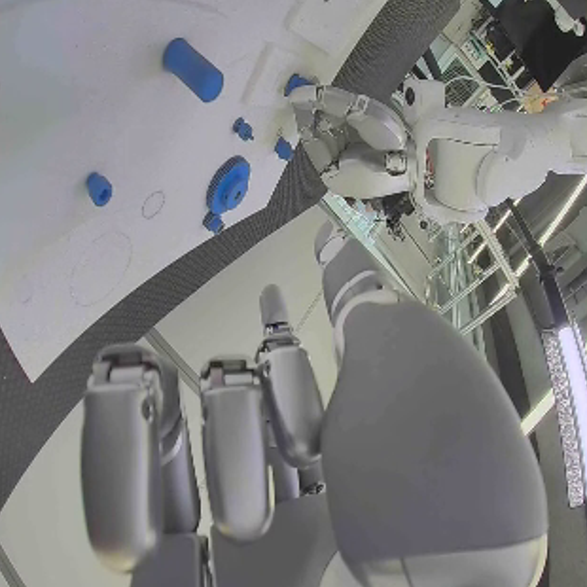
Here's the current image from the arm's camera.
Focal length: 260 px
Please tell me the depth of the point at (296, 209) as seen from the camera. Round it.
Somewhere near 0.68 m.
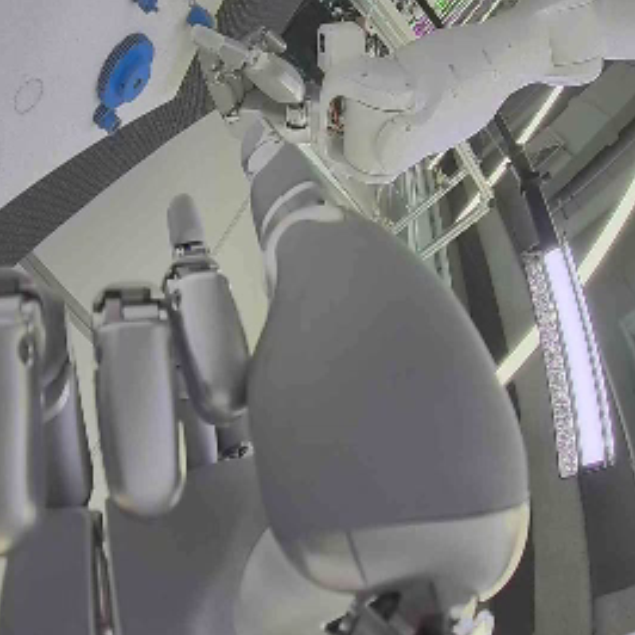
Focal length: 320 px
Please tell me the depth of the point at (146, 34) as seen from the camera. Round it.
Somewhere near 0.22 m.
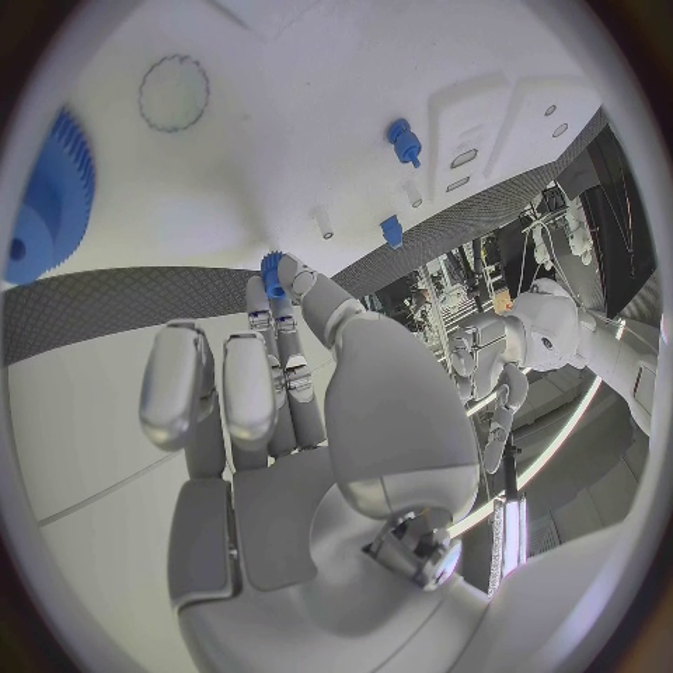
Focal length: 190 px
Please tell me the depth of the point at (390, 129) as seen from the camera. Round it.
Somewhere near 0.08 m.
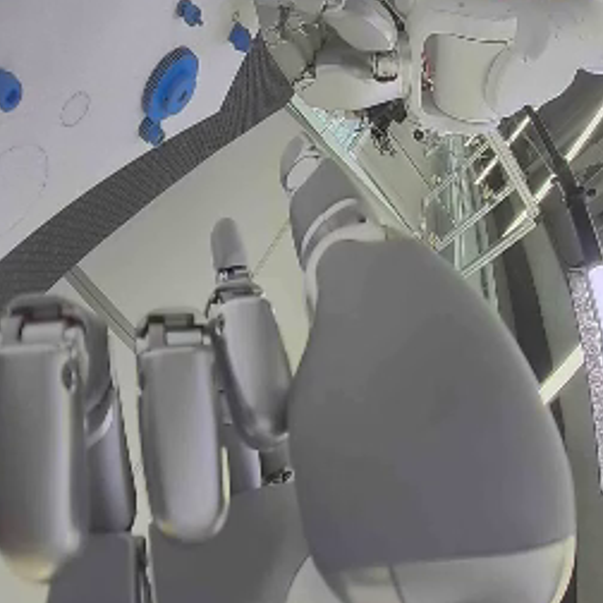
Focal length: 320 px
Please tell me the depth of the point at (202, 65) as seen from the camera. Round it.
Somewhere near 0.30 m.
